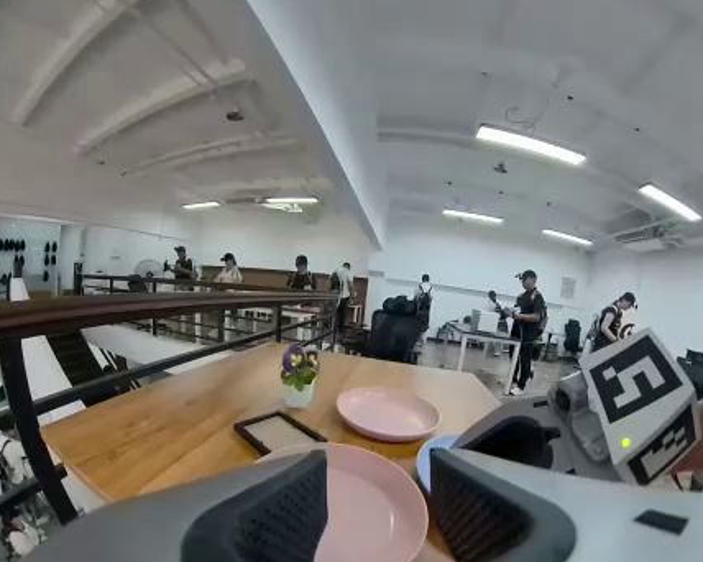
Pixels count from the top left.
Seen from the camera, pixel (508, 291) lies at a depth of 5.08 metres.
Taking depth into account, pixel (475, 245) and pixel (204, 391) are 5.86 metres apart.
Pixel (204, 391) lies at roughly 0.54 metres from the camera.
